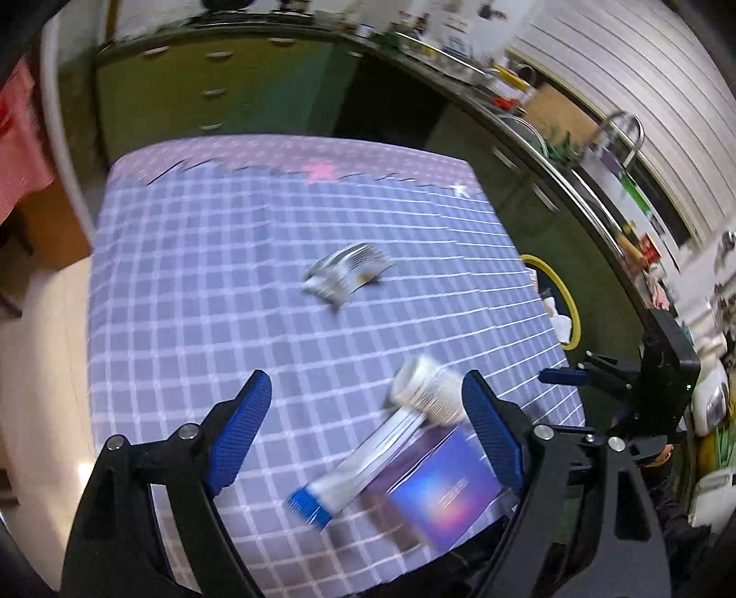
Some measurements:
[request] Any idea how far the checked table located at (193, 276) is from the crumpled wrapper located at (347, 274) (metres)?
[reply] The 3D distance between the checked table located at (193, 276) and the crumpled wrapper located at (347, 274) comes to 0.155m.
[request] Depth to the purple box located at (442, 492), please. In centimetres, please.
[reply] The purple box located at (442, 492) lies at roughly 16.6cm from the camera.
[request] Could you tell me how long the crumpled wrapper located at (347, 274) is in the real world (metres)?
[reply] End to end, the crumpled wrapper located at (347, 274) spans about 0.079m.
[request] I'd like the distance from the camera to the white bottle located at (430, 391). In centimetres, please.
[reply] The distance between the lens and the white bottle located at (430, 391) is 22.4cm.
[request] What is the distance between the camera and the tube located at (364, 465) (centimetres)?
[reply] Looking through the camera, the tube located at (364, 465) is about 19.0cm away.
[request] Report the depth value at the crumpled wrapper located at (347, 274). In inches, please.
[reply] The crumpled wrapper located at (347, 274) sits 10.6in from the camera.
